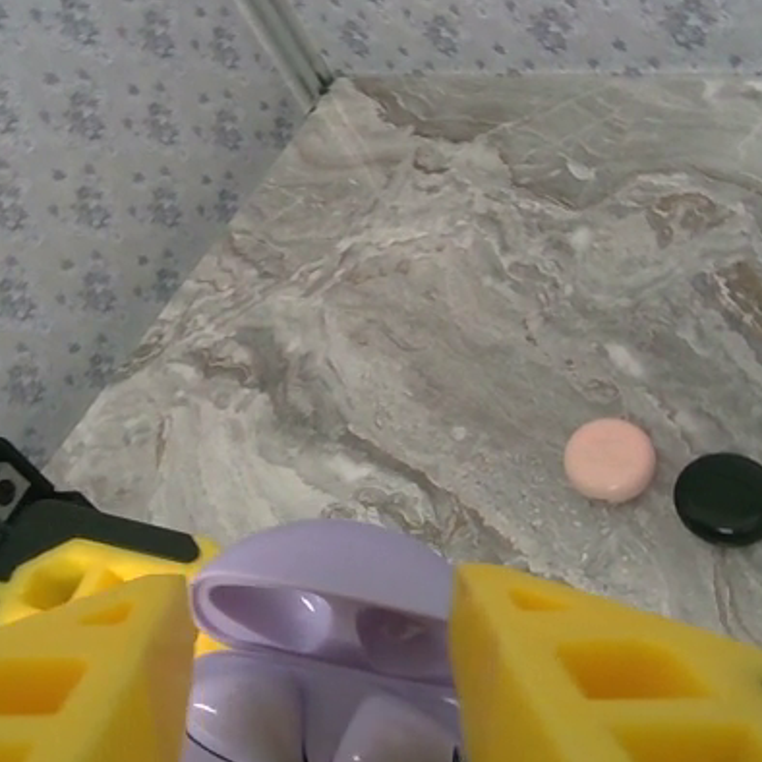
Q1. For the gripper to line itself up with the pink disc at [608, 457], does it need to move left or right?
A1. right

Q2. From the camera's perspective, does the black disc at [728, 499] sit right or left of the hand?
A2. right

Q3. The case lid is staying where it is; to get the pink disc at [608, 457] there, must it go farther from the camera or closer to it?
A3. closer

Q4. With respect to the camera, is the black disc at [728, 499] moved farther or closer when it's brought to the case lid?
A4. closer

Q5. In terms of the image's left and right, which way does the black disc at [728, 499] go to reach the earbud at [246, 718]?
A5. left

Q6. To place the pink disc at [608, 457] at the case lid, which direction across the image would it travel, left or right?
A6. left

